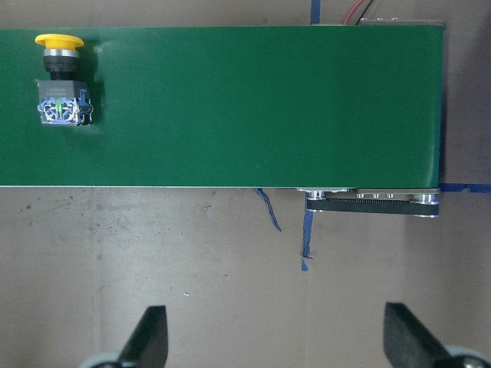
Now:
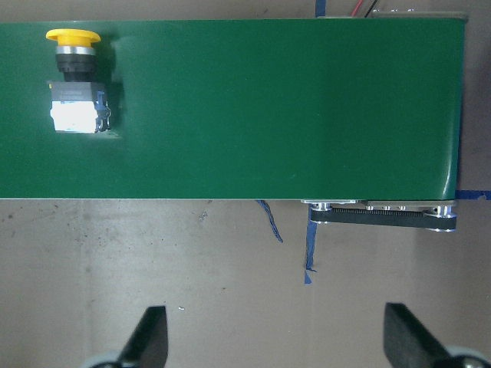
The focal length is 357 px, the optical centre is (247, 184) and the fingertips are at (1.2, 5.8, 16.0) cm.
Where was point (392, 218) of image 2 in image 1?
[382, 207]
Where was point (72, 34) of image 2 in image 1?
[58, 38]
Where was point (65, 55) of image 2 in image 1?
[51, 57]
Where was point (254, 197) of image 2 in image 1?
[251, 185]
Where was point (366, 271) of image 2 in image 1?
[359, 259]
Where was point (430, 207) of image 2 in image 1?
[415, 194]
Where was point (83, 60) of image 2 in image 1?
[67, 61]
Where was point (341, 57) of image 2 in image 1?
[333, 59]
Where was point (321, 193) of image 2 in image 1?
[316, 181]
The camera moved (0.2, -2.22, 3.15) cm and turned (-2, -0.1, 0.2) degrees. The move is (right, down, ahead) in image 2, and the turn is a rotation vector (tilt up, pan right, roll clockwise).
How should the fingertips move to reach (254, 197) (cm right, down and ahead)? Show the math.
In image 1: (251, 185)
Lens distortion: small
Corrected for the turn = (251, 185) rotated by (2, 0.1, -0.2) degrees = (252, 173)
Disparity in y = 173 - 197 = -24 px
Pixels from centre = 173 - 184 = -11 px
Depth = (focal length * move down - pixels from centre * move ahead) / disparity = (357 * (-2.22) - (-11) * 3.15) / (-24) = (-792.54 - (-34.65)) / (-24) = -757.89 / (-24) = 31.6 cm
Right of the camera = (x - centre x) * depth / focal length = (254 - 247) * 31.6 / 357 = 0.6 cm
Down from the camera = (y - centre y) * depth / focal length = (197 - 184) * 31.6 / 357 = 1.2 cm
From the fingertips = (right, down, depth) - fingertips = (0.6, 1.2, 31.6) - (1.2, 5.8, 16.0) = (-0.6, -4.6, 15.6) cm
Between the fingers? no
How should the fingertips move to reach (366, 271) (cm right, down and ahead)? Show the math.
In image 1: (359, 259)
Lens distortion: small
Corrected for the turn = (359, 259) rotated by (2, 0.1, -0.2) degrees = (359, 246)
Disparity in y = 246 - 271 = -25 px
Pixels from centre = 246 - 184 = 62 px
Depth = (focal length * move down - pixels from centre * move ahead) / disparity = (357 * (-2.22) - 62 * 3.15) / (-25) = (-792.54 - 195.3) / (-25) = -987.84 / (-25) = 39.5 cm
Right of the camera = (x - centre x) * depth / focal length = (366 - 247) * 39.5 / 357 = 13.2 cm
Down from the camera = (y - centre y) * depth / focal length = (271 - 184) * 39.5 / 357 = 9.6 cm
From the fingertips = (right, down, depth) - fingertips = (13.2, 9.6, 39.5) - (1.2, 5.8, 16.0) = (12.0, 3.8, 23.5) cm
Between the fingers? no
